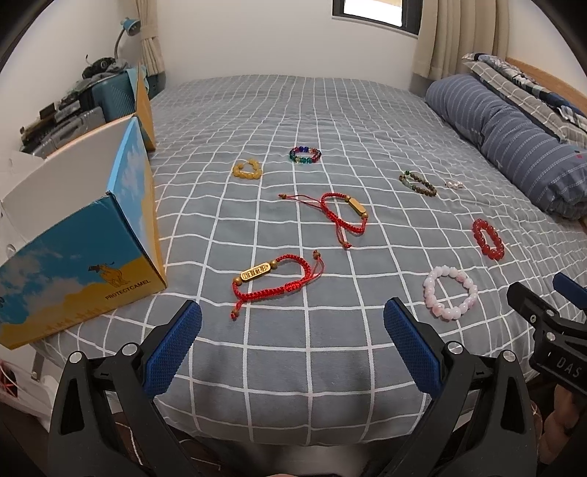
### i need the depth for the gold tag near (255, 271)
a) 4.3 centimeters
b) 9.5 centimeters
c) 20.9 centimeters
c

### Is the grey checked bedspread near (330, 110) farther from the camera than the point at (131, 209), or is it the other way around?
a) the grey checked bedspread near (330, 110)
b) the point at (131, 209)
a

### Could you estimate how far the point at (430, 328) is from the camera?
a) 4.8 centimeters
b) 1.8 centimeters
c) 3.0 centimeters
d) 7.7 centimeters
d

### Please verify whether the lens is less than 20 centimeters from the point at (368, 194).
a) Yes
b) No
b

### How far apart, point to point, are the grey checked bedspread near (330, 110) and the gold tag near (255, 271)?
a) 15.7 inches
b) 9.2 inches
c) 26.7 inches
c

